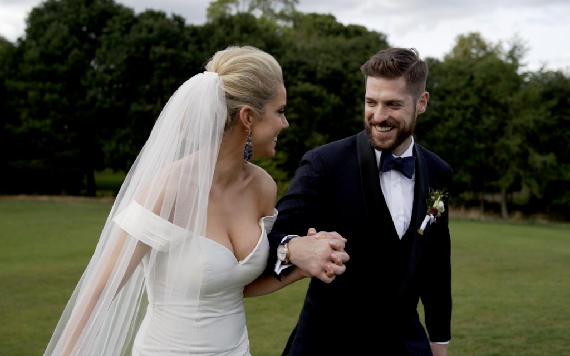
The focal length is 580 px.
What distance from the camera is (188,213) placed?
277 centimetres

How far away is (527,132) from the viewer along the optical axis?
36281mm

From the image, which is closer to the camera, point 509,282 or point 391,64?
point 391,64

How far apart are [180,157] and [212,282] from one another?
662 mm

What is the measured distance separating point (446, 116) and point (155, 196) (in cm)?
3611

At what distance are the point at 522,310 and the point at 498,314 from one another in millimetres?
470

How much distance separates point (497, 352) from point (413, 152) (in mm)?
4403

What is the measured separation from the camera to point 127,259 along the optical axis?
2709 mm

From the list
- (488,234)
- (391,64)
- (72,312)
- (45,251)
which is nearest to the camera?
(72,312)

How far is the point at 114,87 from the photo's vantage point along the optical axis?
3369 cm

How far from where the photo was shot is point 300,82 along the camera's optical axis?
33344mm

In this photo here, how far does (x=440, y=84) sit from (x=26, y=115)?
83.5 ft

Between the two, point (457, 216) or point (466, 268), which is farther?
point (457, 216)

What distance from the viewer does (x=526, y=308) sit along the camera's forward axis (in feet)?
30.3

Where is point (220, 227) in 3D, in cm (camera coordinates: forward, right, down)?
(290, -32, 25)

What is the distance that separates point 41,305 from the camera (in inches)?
369

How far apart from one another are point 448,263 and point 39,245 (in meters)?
14.5

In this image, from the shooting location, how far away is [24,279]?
37.7 ft

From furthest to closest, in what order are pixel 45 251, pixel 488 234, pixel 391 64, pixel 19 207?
pixel 19 207, pixel 488 234, pixel 45 251, pixel 391 64

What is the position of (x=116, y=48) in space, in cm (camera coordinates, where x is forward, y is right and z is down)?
(3272, -955, -734)

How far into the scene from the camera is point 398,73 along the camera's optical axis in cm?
334

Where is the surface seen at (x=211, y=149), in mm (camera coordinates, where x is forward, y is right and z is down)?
(2889, -369, -141)
